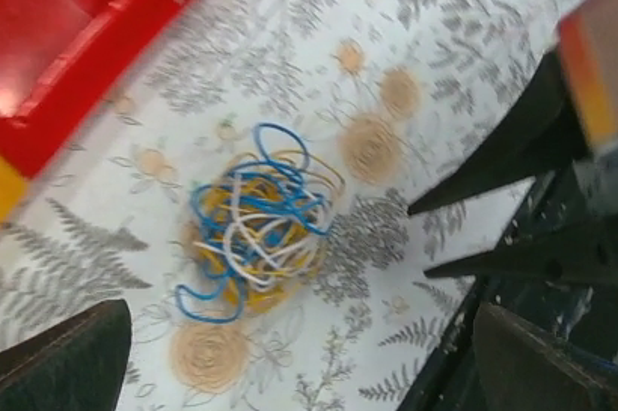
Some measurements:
[request] Is the floral table cover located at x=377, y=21 still farther away than 0.31 m along the line the tool tip is pointing?
A) Yes
B) No
[reply] B)
[request] what sideways move puts the gripper in line with the floral table cover?
A) left 0.041 m
B) right 0.041 m
[reply] B)
